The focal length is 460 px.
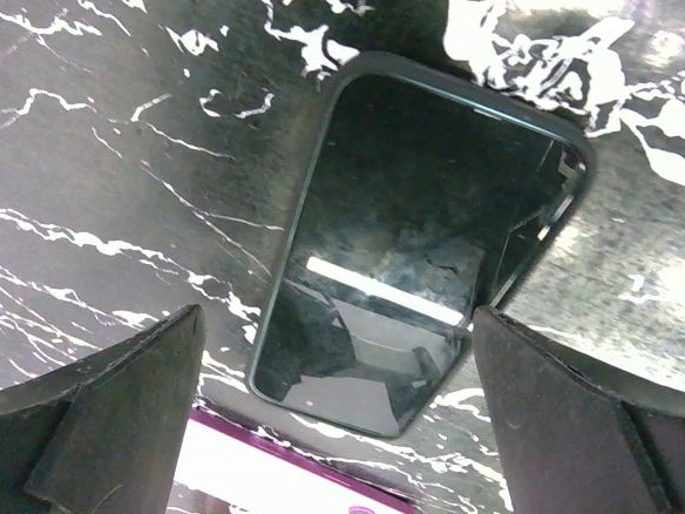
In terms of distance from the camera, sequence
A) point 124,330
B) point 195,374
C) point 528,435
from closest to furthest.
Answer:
point 528,435 → point 195,374 → point 124,330

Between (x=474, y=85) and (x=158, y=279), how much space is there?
0.452 feet

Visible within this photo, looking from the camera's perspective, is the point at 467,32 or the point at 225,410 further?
the point at 225,410

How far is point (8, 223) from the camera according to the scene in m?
0.181

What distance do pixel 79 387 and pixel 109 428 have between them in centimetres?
1.1

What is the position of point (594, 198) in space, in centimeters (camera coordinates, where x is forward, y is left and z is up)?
(13.3, -7.3, 1.7)

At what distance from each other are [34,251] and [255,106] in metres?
0.122

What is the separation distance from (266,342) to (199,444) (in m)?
0.098

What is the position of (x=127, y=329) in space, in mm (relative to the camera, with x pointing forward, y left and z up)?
(207, 97, -33)

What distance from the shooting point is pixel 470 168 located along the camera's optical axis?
0.124 meters

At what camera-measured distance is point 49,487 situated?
70mm

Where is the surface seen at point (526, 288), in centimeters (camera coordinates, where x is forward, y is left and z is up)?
(15.5, -6.2, -1.1)

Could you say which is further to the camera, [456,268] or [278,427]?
[278,427]

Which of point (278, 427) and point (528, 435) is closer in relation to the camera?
point (528, 435)

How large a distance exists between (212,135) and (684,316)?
0.164 meters

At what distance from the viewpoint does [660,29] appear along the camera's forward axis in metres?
0.106

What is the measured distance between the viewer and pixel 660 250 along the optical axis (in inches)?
5.45

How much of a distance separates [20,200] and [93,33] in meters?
0.079

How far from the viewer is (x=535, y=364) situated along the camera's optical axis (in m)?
0.101

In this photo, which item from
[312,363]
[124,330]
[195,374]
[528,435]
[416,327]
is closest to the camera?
[528,435]

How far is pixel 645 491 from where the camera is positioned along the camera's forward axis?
0.065m

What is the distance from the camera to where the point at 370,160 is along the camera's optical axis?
0.128 meters

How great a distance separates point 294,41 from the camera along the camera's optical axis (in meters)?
0.122
